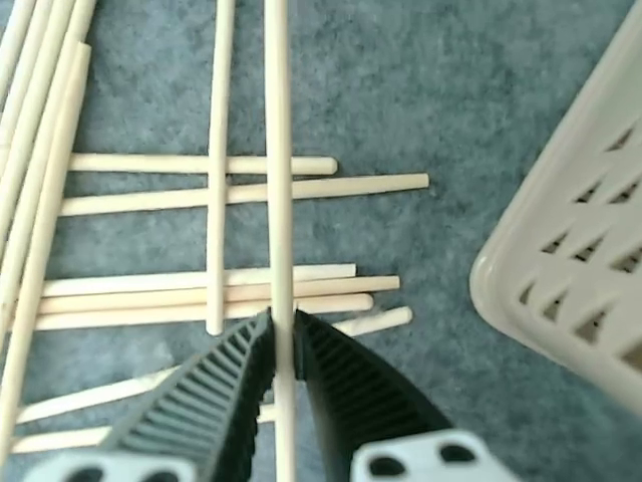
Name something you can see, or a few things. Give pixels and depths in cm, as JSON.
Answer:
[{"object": "basket", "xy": [563, 261], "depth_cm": 11.3}]

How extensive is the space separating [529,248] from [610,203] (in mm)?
30

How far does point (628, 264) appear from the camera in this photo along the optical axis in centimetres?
9.2

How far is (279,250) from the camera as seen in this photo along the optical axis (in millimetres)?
122

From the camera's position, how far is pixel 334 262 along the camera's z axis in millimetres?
157

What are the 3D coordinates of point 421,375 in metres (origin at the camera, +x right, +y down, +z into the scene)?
(0.036, 0.047, 0.160)

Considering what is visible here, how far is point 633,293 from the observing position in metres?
0.084

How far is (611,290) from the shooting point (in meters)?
0.090

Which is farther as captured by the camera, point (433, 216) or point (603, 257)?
point (433, 216)

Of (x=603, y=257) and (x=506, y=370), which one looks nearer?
(x=603, y=257)

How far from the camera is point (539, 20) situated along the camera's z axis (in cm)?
15.0

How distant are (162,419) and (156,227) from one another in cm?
8.7

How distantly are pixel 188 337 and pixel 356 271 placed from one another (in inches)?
2.53

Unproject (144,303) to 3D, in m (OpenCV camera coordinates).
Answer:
(-0.061, 0.021, 0.157)

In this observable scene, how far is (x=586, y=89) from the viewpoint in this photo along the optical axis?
148 millimetres

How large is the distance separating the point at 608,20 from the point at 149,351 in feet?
0.632

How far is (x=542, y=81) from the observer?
5.95 inches
